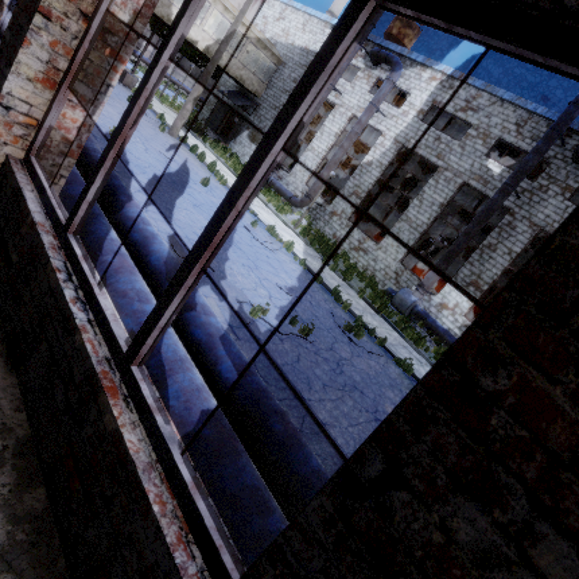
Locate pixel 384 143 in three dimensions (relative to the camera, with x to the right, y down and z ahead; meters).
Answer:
(5.51, -8.37, 24.88)

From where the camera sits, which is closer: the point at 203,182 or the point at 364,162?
the point at 203,182

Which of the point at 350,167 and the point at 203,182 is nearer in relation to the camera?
the point at 203,182

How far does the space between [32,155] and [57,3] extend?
1.18 meters

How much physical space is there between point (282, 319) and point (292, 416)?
138 inches

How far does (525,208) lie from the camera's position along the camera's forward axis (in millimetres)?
19366

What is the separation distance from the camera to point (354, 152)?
36.6 m

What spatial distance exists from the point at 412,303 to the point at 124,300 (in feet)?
57.9

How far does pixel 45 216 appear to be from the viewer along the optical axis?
3260mm

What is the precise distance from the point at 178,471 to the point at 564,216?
68.8 ft

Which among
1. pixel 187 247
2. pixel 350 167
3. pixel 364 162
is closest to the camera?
pixel 187 247

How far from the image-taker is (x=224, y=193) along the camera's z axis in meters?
18.8

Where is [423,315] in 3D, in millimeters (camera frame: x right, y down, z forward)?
(6345, 1266, 20051)

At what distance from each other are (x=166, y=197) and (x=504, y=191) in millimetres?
14559

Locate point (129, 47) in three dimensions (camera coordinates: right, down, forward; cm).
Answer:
(-135, -204, 378)

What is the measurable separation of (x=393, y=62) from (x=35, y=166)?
24.7m

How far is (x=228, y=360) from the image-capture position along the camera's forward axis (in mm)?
4532

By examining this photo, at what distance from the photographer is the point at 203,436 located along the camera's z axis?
333 cm

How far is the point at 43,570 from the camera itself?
1991 millimetres

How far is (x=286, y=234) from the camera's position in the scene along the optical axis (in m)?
19.7

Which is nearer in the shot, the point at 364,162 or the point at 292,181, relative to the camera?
the point at 364,162

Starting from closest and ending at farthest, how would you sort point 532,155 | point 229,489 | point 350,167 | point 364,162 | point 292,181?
point 229,489 → point 532,155 → point 364,162 → point 292,181 → point 350,167

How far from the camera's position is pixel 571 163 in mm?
18560
